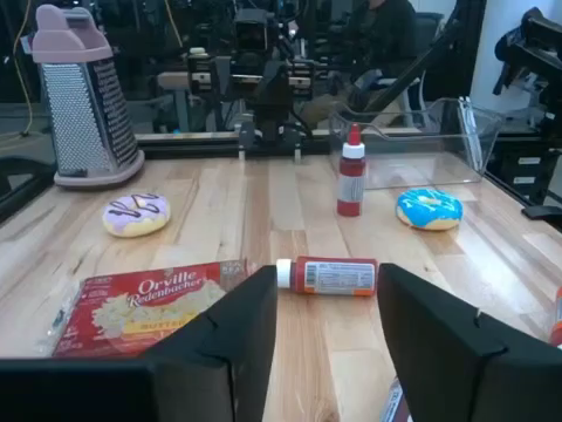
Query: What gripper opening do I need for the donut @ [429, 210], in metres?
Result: 0.081 metres
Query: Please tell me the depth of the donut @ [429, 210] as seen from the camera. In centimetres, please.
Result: 47.4 centimetres
